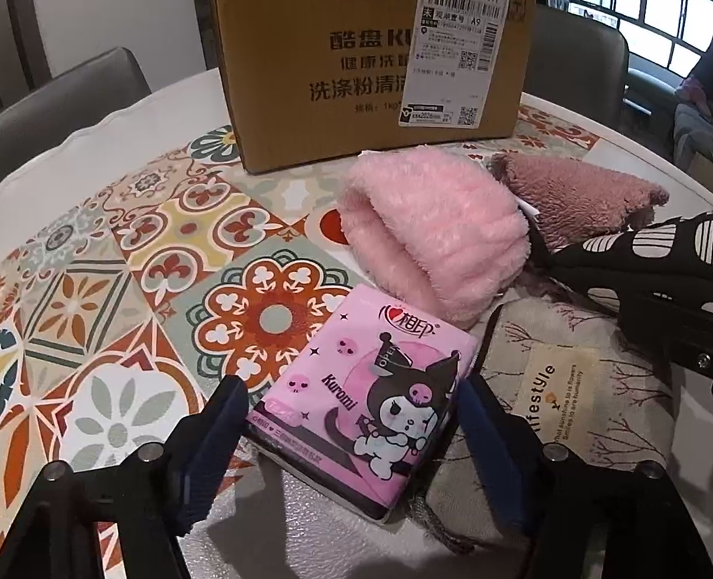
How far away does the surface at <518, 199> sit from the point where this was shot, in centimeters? 14.1 centimeters
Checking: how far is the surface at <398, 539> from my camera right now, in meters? 0.099 meters
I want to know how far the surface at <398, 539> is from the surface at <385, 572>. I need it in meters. 0.013 meters
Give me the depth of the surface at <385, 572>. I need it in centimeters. 9.1 centimeters
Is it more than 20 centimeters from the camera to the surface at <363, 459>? No
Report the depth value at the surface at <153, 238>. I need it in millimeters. 205 millimeters
